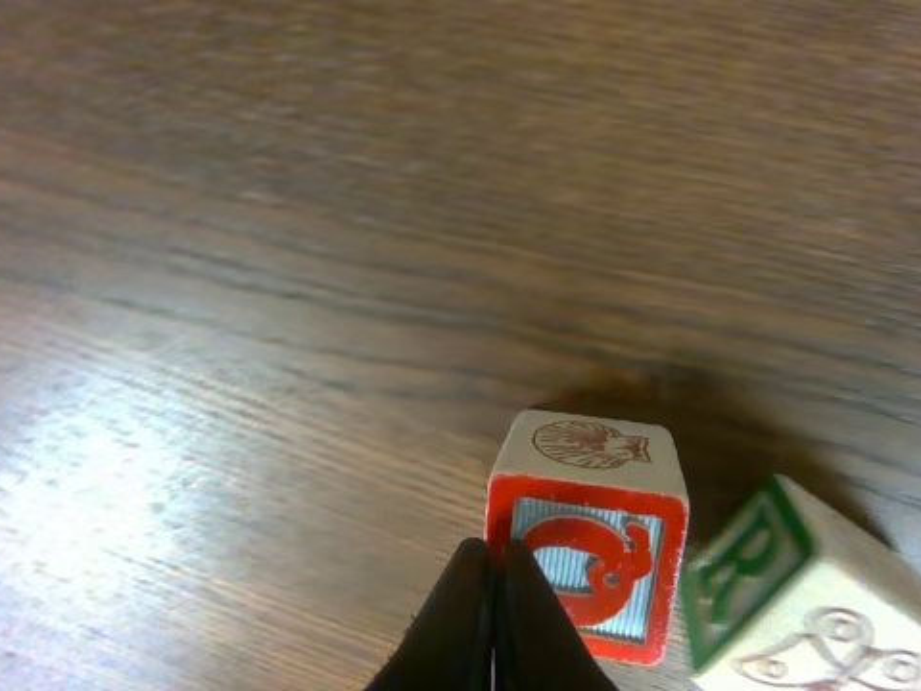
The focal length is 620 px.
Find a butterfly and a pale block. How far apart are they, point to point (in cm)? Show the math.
Butterfly: pixel (827, 659), depth ~ 9.1 cm
Pale block: pixel (588, 498), depth ~ 9.1 cm
Offset in the image plane ~ 4.3 cm
Depth offset = 9.1 - 9.1 = 0.0 cm
Straight-line distance = sqrt(offset in the image plane**2 + depth offset**2) = sqrt(4.3**2 + 0.0**2) = 4.3 cm
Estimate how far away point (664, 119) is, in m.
0.108
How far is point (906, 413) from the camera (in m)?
0.111
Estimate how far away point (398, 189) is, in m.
0.119
